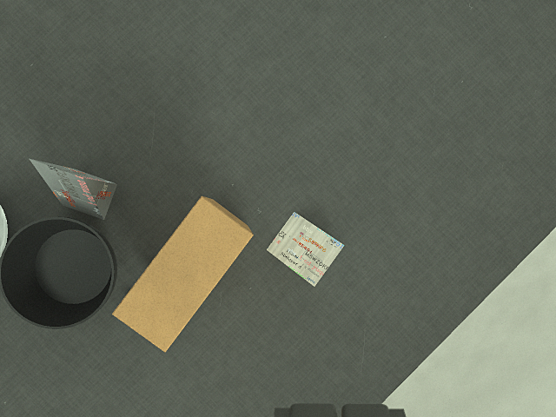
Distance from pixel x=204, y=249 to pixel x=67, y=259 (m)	0.26 meters
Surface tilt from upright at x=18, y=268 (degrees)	16°
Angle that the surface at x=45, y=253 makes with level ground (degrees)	0°
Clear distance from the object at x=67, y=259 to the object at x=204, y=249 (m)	0.03 meters
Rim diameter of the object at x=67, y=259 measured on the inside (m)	0.11 meters
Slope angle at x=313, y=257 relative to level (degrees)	41°
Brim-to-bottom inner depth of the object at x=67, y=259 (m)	0.06 meters
